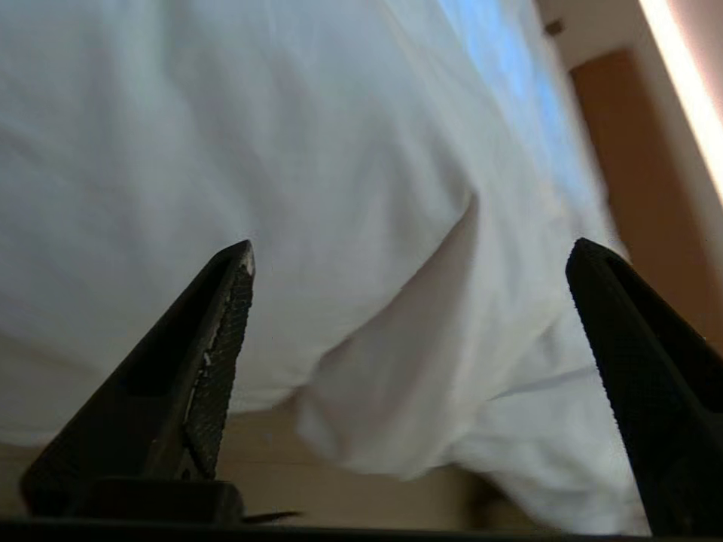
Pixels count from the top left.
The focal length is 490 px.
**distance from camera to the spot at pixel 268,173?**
20.1 cm

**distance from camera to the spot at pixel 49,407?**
26.4 cm

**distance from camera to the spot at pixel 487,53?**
69.1 cm

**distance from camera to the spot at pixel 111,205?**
19.0 cm

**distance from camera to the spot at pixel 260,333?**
23.8 cm

